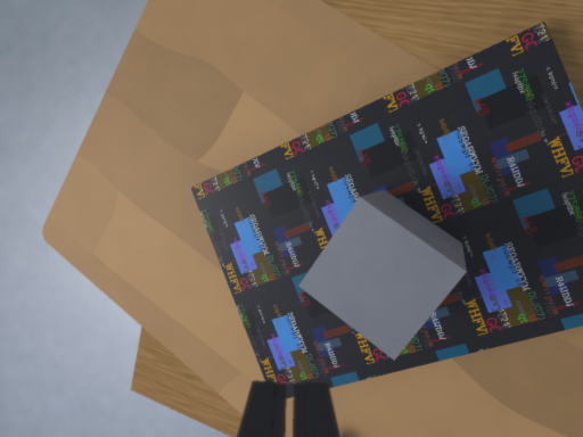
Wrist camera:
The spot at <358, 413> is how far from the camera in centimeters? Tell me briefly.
The camera is 28.8 cm from the spot at <358, 413>.
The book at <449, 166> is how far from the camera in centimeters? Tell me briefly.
The camera is 24.4 cm from the book at <449, 166>.
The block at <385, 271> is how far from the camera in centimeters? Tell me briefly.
The camera is 18.8 cm from the block at <385, 271>.
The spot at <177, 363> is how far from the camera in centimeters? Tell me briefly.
The camera is 33.1 cm from the spot at <177, 363>.
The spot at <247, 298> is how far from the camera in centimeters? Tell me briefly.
The camera is 29.2 cm from the spot at <247, 298>.
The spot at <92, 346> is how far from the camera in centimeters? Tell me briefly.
The camera is 134.6 cm from the spot at <92, 346>.
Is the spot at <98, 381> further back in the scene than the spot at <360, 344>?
Yes
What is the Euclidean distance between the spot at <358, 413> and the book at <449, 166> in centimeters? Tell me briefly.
Looks like 16.4 cm.
